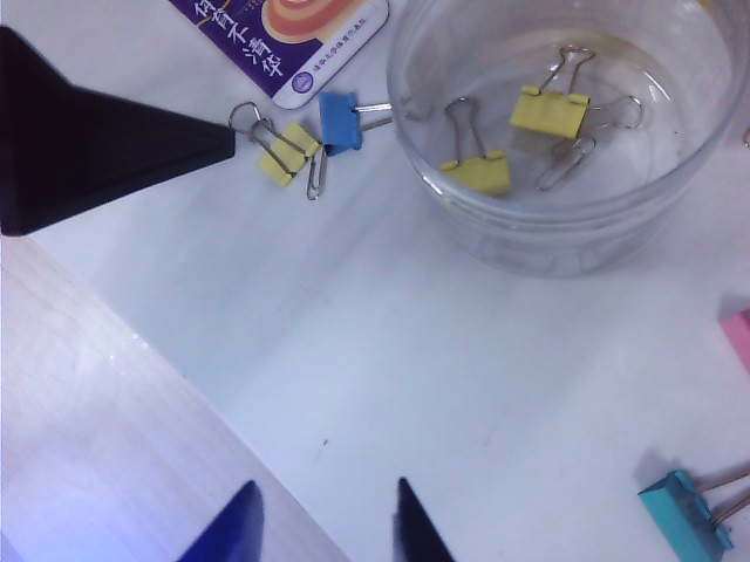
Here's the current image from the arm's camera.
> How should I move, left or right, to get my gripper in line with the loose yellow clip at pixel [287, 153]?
Easy: left.
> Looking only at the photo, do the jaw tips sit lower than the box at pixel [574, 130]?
Yes.
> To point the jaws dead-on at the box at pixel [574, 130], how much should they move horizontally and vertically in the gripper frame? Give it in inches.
In the end effector's frame, pointing the fingers straight at the box at pixel [574, 130] calls for a shift of 3.0 in to the right and 1.0 in up.
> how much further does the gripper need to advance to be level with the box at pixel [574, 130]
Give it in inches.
Still 5.3 in.
